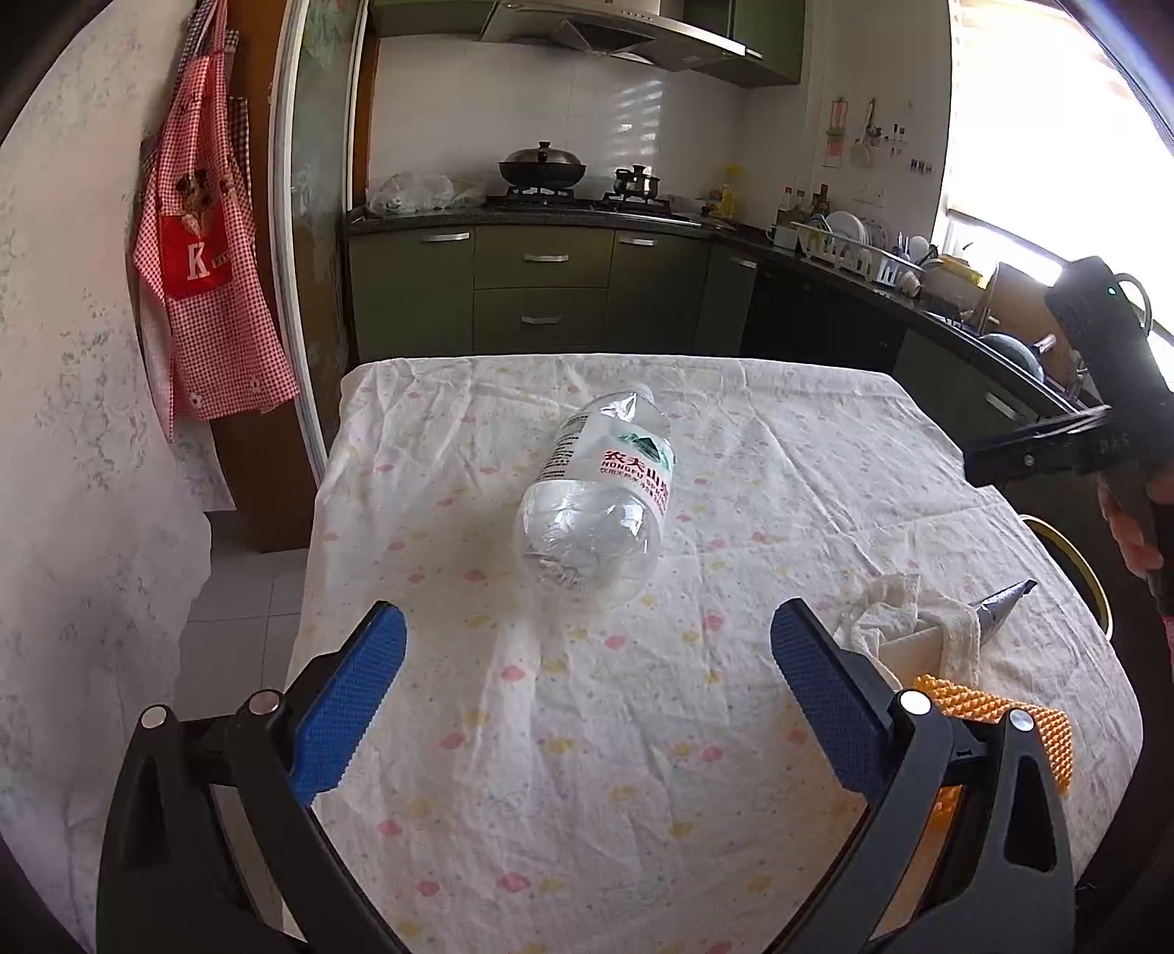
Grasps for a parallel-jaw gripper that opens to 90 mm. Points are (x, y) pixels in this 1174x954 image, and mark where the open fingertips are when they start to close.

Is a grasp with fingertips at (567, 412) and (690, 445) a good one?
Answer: No

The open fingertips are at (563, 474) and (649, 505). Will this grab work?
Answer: No

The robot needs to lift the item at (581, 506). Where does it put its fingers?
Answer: [[533, 466], [686, 500]]

